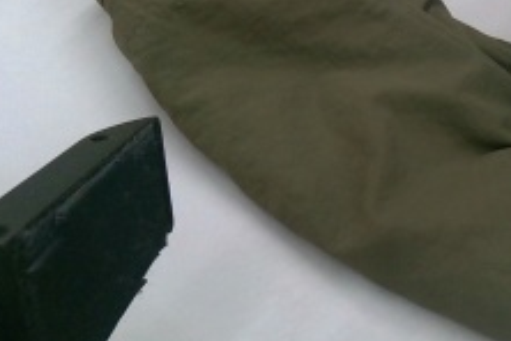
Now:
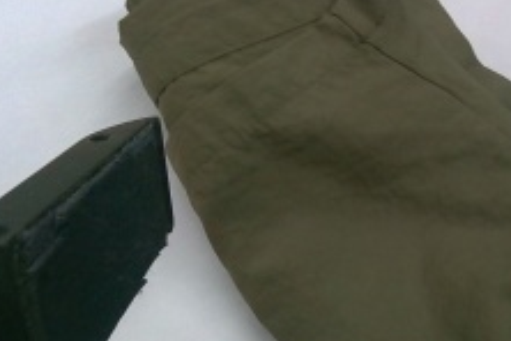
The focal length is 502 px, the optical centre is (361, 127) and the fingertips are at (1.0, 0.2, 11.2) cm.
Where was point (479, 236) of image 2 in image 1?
[360, 69]
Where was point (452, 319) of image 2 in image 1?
[344, 127]
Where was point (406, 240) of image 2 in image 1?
[302, 78]
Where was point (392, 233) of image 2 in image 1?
[290, 75]
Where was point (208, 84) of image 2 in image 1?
out of view
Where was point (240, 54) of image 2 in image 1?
out of view
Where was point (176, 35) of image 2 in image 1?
out of view
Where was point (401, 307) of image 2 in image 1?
[302, 123]
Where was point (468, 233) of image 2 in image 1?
[350, 68]
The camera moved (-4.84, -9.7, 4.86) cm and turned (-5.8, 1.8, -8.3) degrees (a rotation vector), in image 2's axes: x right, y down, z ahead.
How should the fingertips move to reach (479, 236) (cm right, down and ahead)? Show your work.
In image 1: (360, 69)
Lens distortion: small
With the camera's turn undone = (360, 69) rotated by (5.8, -1.8, 8.3) degrees = (356, 16)
Disparity in y = 16 − 236 = -220 px
Pixels from centre = 16 − 127 = -111 px
Depth = (focal length × move down − pixels from centre × move ahead) / disparity = (502 × (-9.7) − (-111) × 4.86) / (-220) = (-4869.4 − (-539.46)) / (-220) = -4329.94 / (-220) = 19.7 cm
Right of the camera = (x − centre x) × depth / focal length = (479 − 361) × 19.7 / 502 = 4.6 cm
Down from the camera = (y − centre y) × depth / focal length = (236 − 127) × 19.7 / 502 = 4.3 cm
Offset = (right, down, depth) − fingertips = (4.6, 4.3, 19.7) − (1.0, 0.2, 11.2) = (3.6, 4.1, 8.5) cm
Between the fingers? no
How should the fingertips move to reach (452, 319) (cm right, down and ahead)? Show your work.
In image 1: (344, 127)
Lens distortion: small
With the camera's turn undone = (344, 127) rotated by (5.8, -1.8, 8.3) degrees = (332, 73)
Disparity in y = 73 − 319 = -246 px
Pixels from centre = 73 − 127 = -54 px
Depth = (focal length × move down − pixels from centre × move ahead) / disparity = (502 × (-9.7) − (-54) × 4.86) / (-246) = (-4869.4 − (-262.44)) / (-246) = -4606.96 / (-246) = 18.7 cm
Right of the camera = (x − centre x) × depth / focal length = (452 − 361) × 18.7 / 502 = 3.4 cm
Down from the camera = (y − centre y) × depth / focal length = (319 − 127) × 18.7 / 502 = 7.2 cm
Offset = (right, down, depth) − fingertips = (3.4, 7.2, 18.7) − (1.0, 0.2, 11.2) = (2.4, 7.0, 7.5) cm
Between the fingers? no
